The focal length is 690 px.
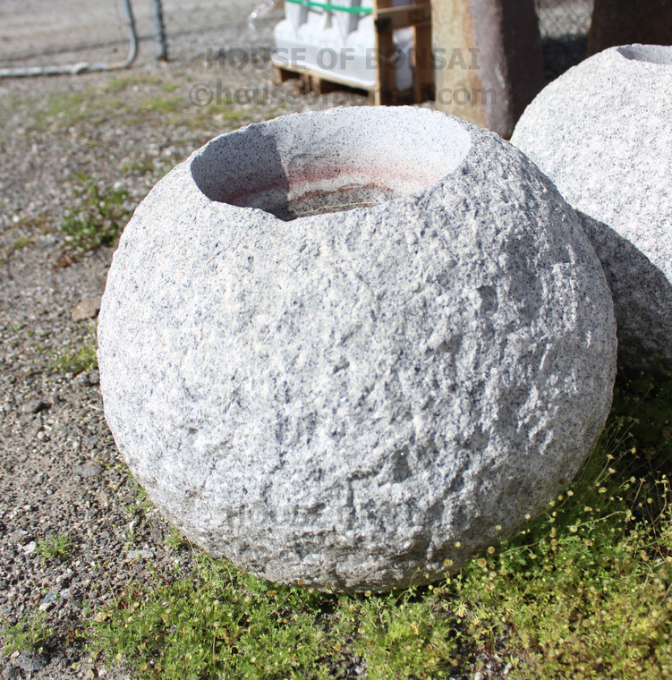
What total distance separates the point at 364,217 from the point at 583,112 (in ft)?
4.36

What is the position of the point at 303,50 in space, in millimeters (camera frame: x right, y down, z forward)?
(-300, -2693, 6441)

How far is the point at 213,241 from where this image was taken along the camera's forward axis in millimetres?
1884

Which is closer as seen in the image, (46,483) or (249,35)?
(46,483)

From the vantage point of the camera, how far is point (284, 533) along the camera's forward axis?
1.90 meters

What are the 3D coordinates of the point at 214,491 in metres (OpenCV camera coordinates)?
(-0.33, 0.42, 1.90)

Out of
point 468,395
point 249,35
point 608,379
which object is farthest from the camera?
point 249,35

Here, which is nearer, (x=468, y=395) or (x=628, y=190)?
(x=468, y=395)

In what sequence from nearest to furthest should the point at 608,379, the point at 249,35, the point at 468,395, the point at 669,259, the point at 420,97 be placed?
the point at 468,395
the point at 608,379
the point at 669,259
the point at 420,97
the point at 249,35

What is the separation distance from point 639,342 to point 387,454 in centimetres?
141

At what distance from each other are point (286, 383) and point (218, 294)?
0.99 ft

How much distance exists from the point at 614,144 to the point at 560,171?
21 cm

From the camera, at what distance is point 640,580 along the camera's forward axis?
2076 mm

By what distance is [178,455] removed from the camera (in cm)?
193

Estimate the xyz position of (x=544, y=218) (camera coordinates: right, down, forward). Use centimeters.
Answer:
(60, -35, 198)

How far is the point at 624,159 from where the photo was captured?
8.19 ft

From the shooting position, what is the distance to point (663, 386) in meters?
2.70

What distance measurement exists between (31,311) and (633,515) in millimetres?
3346

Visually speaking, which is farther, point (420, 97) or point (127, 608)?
point (420, 97)

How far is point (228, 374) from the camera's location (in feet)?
5.84

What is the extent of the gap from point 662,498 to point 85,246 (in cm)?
372

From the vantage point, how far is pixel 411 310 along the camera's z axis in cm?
173

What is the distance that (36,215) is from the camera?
16.6 feet
